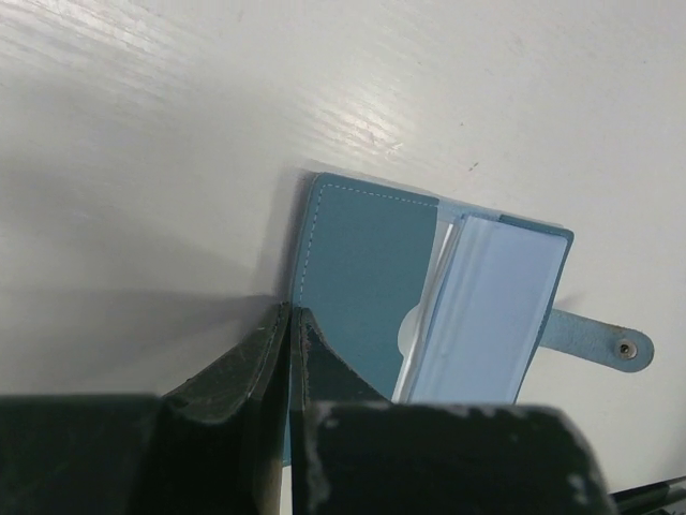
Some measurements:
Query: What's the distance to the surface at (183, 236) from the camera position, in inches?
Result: Its depth is about 5.2 in.
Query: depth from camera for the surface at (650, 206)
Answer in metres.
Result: Estimated at 0.286 m.
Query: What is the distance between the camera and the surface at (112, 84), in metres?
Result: Depth: 0.111 m.
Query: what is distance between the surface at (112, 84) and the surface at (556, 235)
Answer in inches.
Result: Roughly 8.1 in.
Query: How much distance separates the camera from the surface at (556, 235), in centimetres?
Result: 23.4 cm or so.
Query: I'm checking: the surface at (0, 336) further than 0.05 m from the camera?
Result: yes
